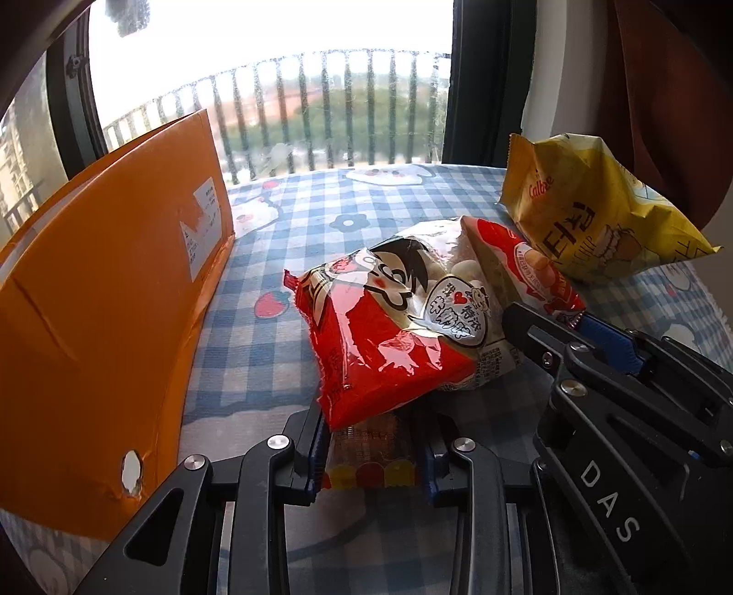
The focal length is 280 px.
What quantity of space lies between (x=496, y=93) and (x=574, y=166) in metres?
0.39

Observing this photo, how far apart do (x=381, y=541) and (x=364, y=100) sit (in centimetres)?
191.5

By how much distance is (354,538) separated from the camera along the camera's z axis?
0.09 metres

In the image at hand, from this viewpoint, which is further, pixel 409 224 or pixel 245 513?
pixel 409 224

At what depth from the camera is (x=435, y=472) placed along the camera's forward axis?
0.226 feet

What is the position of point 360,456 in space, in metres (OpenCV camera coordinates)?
(-0.004, 0.050, 0.095)

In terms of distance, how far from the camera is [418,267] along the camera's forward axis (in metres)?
0.11

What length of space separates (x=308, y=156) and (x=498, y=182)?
1.71 m

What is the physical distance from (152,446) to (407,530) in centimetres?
11.2

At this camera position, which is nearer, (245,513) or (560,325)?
(245,513)

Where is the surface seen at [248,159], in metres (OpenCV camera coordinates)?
(-0.810, -1.060, 1.530)

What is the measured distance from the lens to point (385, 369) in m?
0.07

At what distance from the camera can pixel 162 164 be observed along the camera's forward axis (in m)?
0.09

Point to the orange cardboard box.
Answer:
[106, 298]

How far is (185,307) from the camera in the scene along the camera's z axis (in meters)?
0.13

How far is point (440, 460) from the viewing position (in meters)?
0.07

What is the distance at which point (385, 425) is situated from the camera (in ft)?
0.33

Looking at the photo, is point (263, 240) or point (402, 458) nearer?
point (402, 458)
